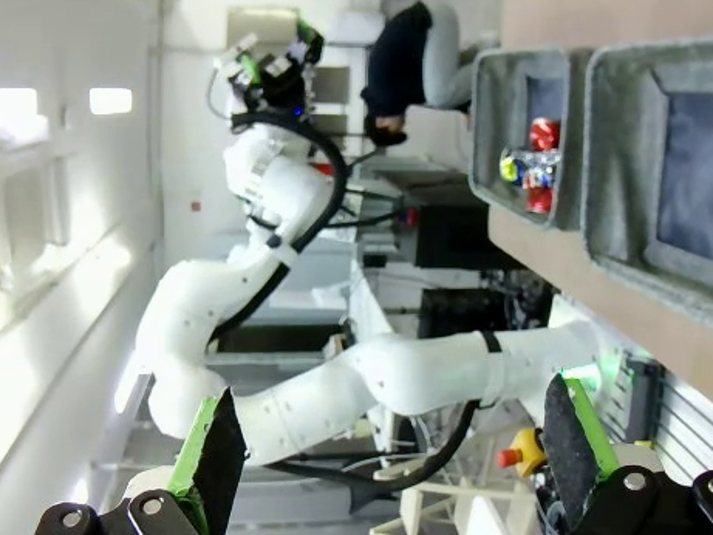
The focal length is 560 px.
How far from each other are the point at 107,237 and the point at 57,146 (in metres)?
1.059

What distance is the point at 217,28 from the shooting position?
18.007 feet

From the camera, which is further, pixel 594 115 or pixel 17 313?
pixel 17 313

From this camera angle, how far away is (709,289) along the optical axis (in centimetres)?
44.6

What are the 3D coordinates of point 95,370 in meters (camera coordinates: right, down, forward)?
(-1.815, 0.724, 3.646)

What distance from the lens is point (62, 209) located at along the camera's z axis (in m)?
3.109

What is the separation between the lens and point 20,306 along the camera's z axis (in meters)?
2.548

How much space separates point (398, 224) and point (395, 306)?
3.770ft

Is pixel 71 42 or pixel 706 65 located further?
pixel 71 42

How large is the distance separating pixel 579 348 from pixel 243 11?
18.409 ft

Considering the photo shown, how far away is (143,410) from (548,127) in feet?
13.996

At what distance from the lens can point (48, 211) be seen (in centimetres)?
293.6

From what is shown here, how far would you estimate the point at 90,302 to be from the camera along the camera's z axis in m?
3.540

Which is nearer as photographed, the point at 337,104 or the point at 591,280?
the point at 591,280

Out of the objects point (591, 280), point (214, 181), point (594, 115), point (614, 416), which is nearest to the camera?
point (594, 115)

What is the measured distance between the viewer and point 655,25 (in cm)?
51.8

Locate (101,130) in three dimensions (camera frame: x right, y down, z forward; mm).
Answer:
(-1896, -1005, 3862)

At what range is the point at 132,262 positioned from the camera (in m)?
4.668

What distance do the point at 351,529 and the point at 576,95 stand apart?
3623 mm

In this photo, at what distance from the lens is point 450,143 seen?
12.538 ft

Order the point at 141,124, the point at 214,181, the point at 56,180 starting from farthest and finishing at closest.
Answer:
the point at 214,181
the point at 141,124
the point at 56,180

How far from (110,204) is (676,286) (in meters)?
4.290

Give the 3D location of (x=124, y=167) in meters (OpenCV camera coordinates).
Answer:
(-1.937, -0.823, 4.448)
